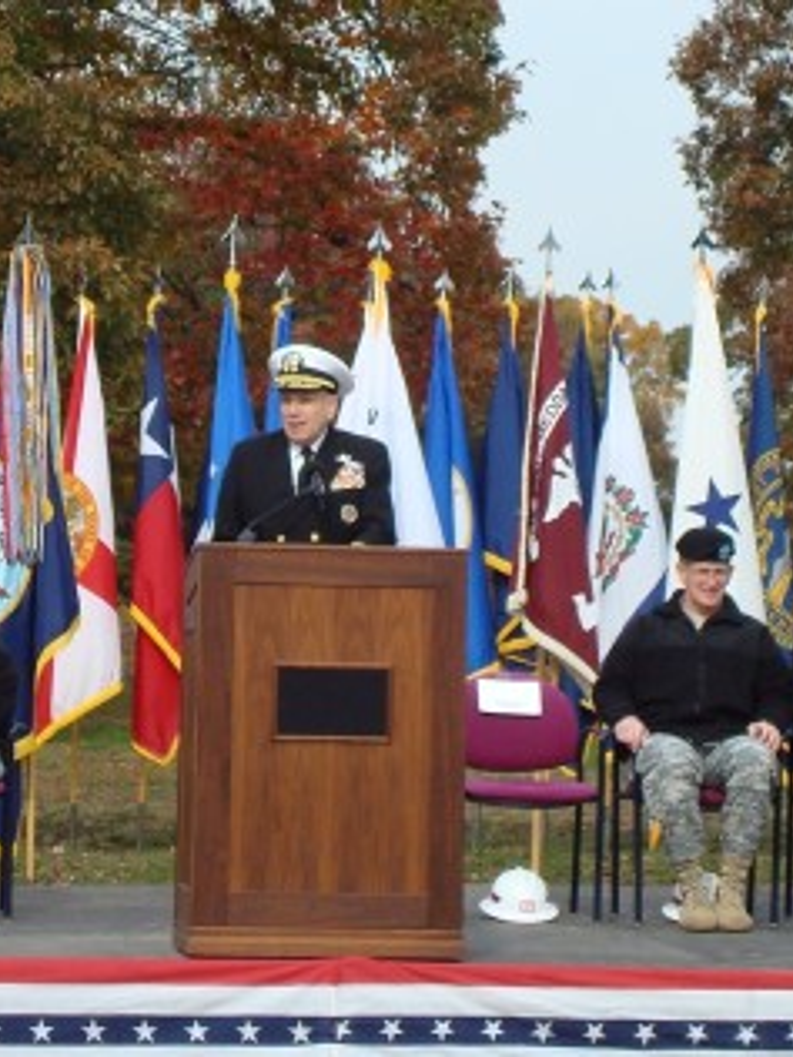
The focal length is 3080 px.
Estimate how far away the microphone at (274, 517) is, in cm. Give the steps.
Opposite edges: (235, 535), (323, 508)
Actual size across the view: about 26.2 cm
Size in the image = sqrt((323 - 235)^2 + (535 - 508)^2) = 92 px
Depth = focal length * actual size / size in the image = 3080 * 26.2 / 92 = 877.1 cm
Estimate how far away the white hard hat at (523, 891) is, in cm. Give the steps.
Opposite edges: (477, 906), (558, 906)
Actual size across the view: about 26.3 cm
Size in the image = 558 - 477 = 81 px
Depth = focal length * actual size / size in the image = 3080 * 26.3 / 81 = 1000.0 cm
